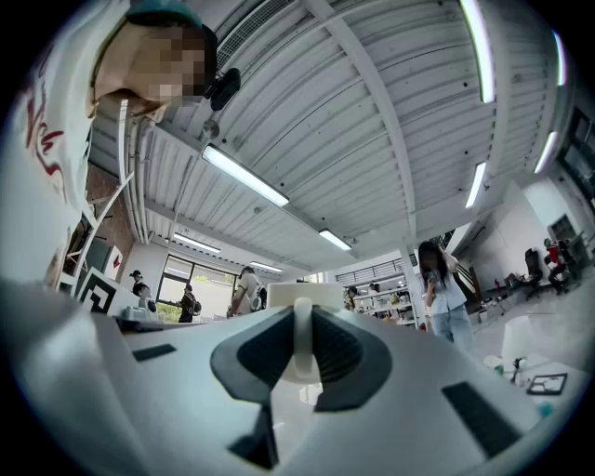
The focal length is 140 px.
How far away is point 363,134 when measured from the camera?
1.448m

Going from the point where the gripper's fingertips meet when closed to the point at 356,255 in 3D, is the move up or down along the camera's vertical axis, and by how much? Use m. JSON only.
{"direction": "down", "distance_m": 0.556}

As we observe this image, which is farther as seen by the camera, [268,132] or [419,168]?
[419,168]

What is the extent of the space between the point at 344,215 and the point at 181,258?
5.395 metres

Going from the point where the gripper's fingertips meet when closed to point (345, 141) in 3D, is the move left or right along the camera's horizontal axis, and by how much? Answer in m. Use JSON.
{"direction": "right", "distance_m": 0.578}

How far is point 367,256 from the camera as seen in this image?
4440 mm

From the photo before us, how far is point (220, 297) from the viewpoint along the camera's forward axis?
15.240 feet

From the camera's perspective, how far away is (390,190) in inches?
88.00

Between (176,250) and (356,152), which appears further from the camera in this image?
(176,250)

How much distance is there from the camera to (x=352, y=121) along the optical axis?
4.333 ft

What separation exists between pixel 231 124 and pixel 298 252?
3694mm

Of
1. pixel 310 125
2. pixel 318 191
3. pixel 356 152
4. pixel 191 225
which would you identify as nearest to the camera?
pixel 310 125

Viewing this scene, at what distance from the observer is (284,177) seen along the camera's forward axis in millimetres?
2040

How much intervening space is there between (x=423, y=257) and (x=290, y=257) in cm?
393.6

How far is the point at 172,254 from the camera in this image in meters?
3.824

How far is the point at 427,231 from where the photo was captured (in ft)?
11.115

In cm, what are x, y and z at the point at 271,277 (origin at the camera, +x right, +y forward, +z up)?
(-127.7, 576.6, -168.6)

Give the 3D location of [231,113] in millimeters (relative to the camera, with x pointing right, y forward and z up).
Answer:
(-802, 1195, 1423)

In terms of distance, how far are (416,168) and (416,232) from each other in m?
2.194

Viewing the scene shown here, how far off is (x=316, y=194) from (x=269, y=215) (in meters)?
1.073

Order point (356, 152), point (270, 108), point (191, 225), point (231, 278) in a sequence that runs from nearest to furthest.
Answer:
point (270, 108) → point (356, 152) → point (191, 225) → point (231, 278)

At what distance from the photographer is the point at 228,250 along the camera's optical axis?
4.283m

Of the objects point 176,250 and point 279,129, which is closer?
point 279,129

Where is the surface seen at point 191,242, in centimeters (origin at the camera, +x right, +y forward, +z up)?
(-268.6, 294.8, -10.6)

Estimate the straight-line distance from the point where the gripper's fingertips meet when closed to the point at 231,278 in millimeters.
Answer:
6021

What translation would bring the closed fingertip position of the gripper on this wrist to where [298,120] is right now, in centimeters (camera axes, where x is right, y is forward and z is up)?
(-1.8, 123.4, 141.0)

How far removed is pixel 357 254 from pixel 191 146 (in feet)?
16.710
